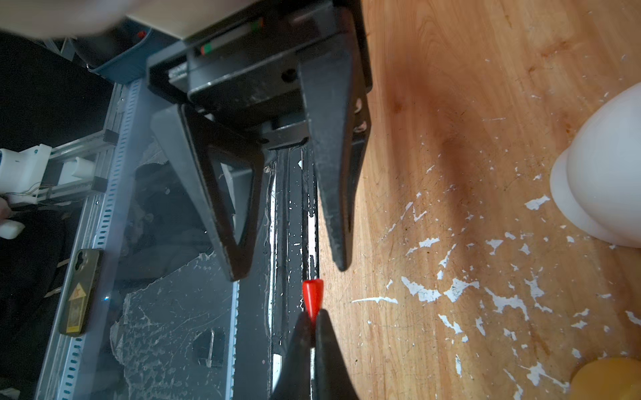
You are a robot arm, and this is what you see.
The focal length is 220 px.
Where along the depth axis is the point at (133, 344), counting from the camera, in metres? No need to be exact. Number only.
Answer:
0.37
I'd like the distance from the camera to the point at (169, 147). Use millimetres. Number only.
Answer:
100
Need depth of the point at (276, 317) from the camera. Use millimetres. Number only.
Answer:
290
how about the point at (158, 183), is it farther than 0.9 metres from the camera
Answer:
No
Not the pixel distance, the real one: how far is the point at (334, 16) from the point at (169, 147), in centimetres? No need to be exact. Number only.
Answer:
9
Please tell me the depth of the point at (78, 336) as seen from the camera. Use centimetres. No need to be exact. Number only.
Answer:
41
